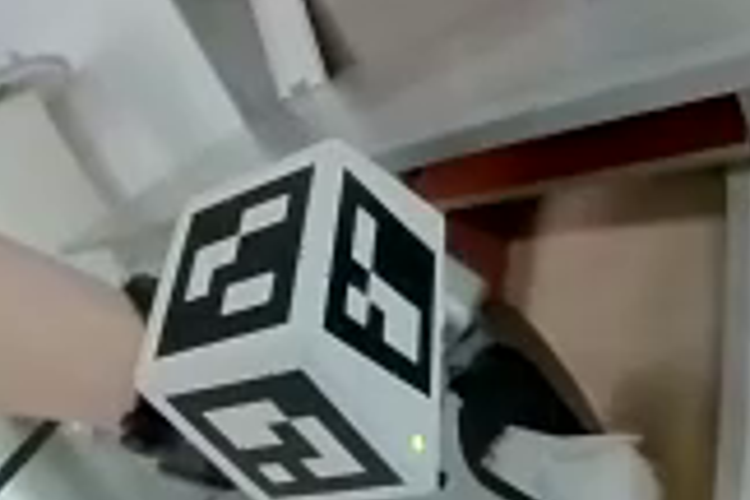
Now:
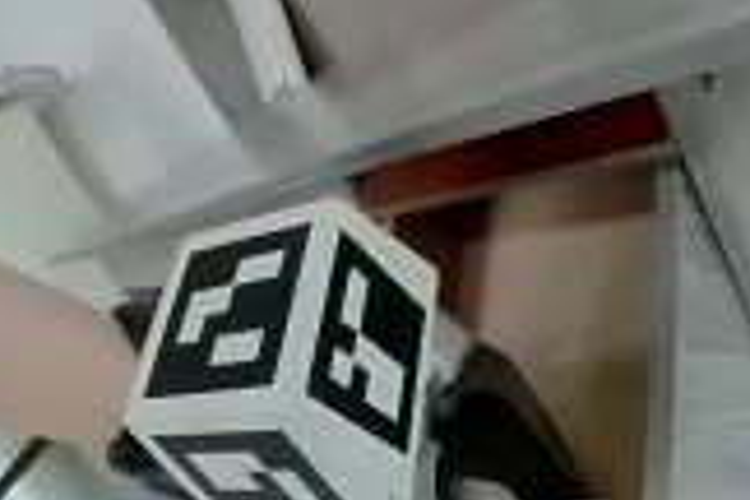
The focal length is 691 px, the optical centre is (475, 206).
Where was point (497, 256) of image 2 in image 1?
[543, 255]
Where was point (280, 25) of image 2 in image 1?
[301, 22]
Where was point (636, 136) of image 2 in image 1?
[712, 138]
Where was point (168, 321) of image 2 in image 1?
moved
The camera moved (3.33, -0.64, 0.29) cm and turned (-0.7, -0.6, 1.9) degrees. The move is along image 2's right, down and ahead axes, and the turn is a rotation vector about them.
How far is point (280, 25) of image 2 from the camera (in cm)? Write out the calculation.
Same point in image 1: (301, 22)
Lens distortion: too large to triangulate
Estimated depth ≈ 95.4 cm
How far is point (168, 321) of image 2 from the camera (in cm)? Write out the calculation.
Same point in image 1: it moved, so can't triangulate
Estimated depth ≈ 19.2 cm
